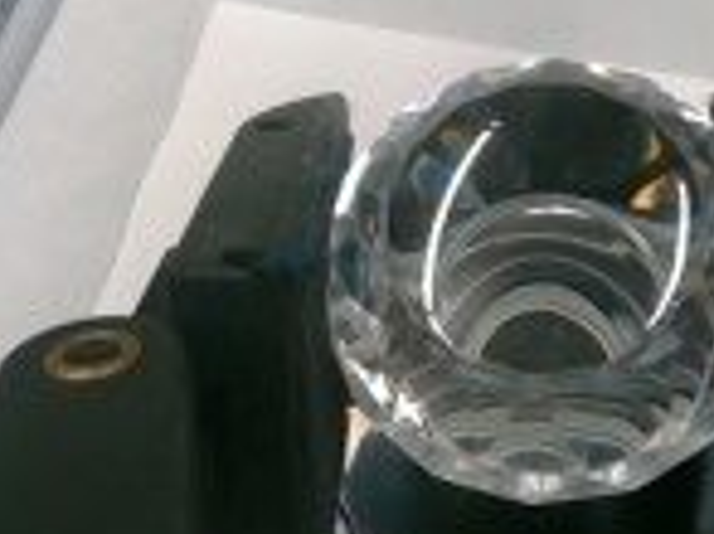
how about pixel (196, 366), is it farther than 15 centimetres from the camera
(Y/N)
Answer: N.
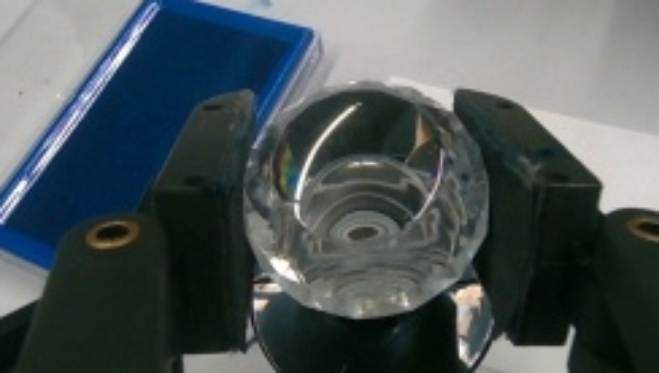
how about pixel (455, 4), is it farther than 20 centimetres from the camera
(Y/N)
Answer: Y.
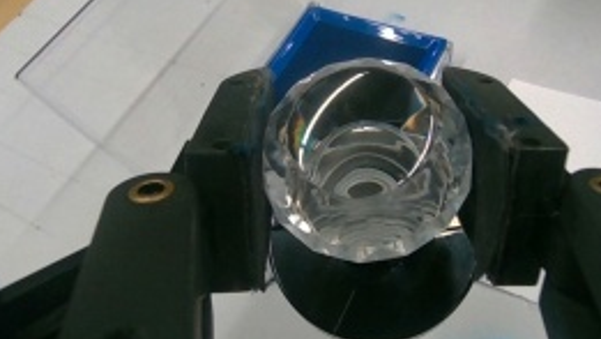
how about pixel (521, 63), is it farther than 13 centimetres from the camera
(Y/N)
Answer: Y.
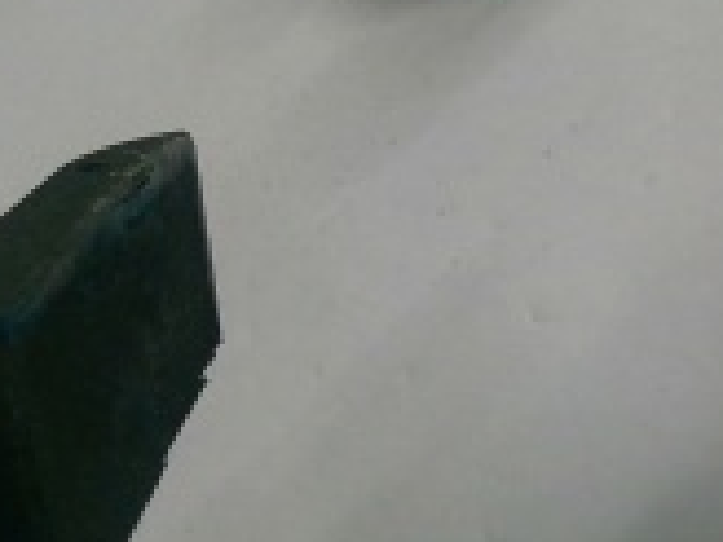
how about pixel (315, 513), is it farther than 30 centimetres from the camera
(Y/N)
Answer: N.
